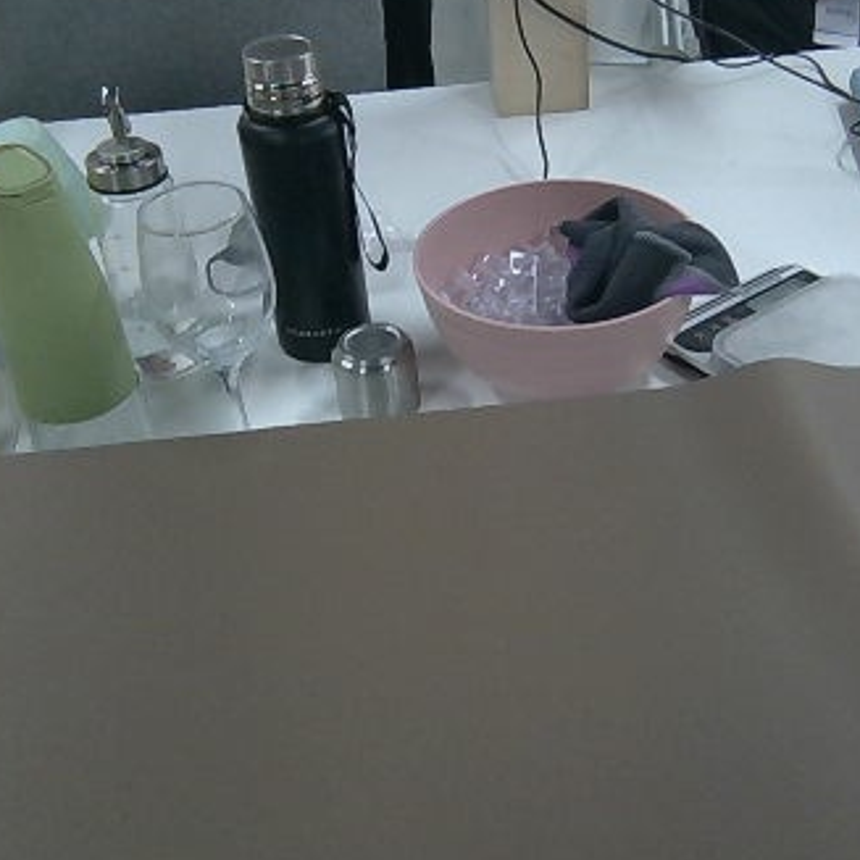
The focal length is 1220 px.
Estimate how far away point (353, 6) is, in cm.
128.4
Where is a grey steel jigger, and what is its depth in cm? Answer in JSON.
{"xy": [372, 356], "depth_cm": 81.0}
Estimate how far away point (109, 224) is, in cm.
82.9
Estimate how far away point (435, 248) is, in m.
0.850
